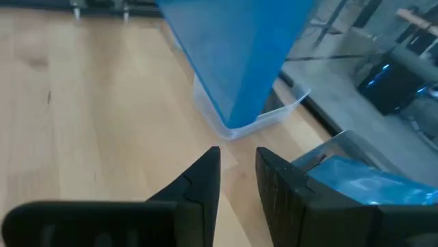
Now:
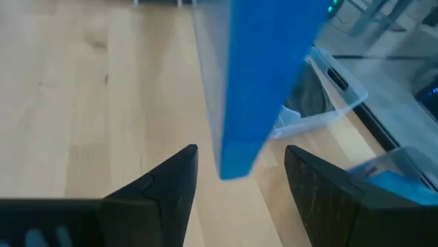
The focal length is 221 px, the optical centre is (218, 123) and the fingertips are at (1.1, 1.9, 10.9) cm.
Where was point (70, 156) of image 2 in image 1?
[8, 186]
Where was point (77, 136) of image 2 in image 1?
[17, 161]
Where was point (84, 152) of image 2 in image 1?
[26, 180]
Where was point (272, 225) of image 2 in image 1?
[238, 224]
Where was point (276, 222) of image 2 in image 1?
[242, 221]
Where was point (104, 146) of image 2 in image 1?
[51, 168]
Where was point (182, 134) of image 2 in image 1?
[137, 145]
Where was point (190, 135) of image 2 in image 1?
[146, 145]
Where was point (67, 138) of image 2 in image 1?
[5, 165]
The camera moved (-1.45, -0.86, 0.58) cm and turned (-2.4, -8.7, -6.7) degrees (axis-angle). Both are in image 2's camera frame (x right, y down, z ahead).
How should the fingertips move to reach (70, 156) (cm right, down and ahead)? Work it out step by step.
Same point in image 1: (8, 186)
Lens distortion: small
Without the rotation = (8, 186) rotated by (2.4, 8.7, 6.7) degrees = (61, 149)
Disparity in x = 61 − 70 = -9 px, too small to triangulate
Depth by eye ≈ 26.5 cm
Right of the camera ≈ -18.0 cm
Down from the camera ≈ 4.0 cm
From the fingertips = (right, down, depth) − fingertips = (-18.0, 4.0, 26.5) − (1.1, 1.9, 10.9) = (-19.1, 2.1, 15.6) cm
Between the fingers? no
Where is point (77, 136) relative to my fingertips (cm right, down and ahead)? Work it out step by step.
Same point in image 1: (17, 161)
Lens distortion: small
Without the rotation = (17, 161) rotated by (2.4, 8.7, 6.7) degrees = (70, 129)
Disparity in x = 70 − 77 = -7 px, too small to triangulate
Depth by eye ≈ 28.4 cm
Right of the camera ≈ -18.3 cm
Down from the camera ≈ 1.7 cm
From the fingertips = (right, down, depth) − fingertips = (-18.3, 1.7, 28.4) − (1.1, 1.9, 10.9) = (-19.4, -0.2, 17.5) cm
Between the fingers? no
